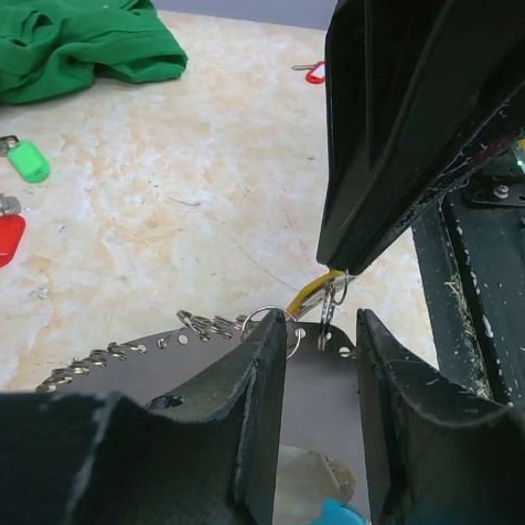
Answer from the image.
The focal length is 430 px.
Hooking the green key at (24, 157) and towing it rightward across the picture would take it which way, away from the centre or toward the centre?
toward the centre
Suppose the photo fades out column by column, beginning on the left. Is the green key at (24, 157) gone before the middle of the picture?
yes
